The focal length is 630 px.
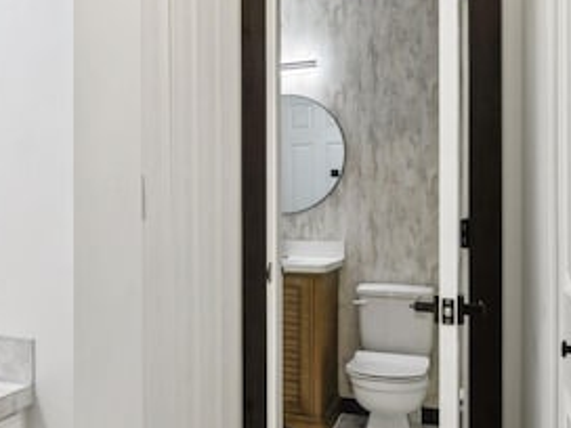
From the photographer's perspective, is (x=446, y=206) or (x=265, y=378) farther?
(x=265, y=378)

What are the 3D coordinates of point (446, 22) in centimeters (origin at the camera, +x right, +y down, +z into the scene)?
(36, -46, 163)

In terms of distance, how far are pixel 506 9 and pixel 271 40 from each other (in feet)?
2.63

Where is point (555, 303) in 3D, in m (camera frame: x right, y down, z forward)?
(0.58, 0.20, 1.58)

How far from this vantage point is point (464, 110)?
238 cm

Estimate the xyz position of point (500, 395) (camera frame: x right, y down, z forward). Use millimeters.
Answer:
(697, 618, 2350)

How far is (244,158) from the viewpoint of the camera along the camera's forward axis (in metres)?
2.52

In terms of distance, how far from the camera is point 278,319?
2.57 metres

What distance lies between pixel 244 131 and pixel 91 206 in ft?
3.75

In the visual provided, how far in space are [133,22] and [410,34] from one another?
2.55m

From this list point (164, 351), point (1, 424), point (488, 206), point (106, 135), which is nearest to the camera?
point (1, 424)

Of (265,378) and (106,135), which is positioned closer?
(106,135)

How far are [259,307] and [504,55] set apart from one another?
1228mm

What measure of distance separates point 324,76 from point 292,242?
1045mm

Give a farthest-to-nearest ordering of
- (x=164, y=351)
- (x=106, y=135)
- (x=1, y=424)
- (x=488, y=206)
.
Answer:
(x=488, y=206)
(x=164, y=351)
(x=106, y=135)
(x=1, y=424)

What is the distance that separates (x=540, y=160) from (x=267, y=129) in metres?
1.01

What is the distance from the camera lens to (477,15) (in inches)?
92.6

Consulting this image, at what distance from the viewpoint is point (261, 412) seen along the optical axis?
2502 mm

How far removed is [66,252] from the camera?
4.53ft

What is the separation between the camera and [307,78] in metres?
4.11

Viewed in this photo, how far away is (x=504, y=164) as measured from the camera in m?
2.36

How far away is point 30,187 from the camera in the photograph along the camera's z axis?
1.41 metres

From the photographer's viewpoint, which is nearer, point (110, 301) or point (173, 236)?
point (110, 301)
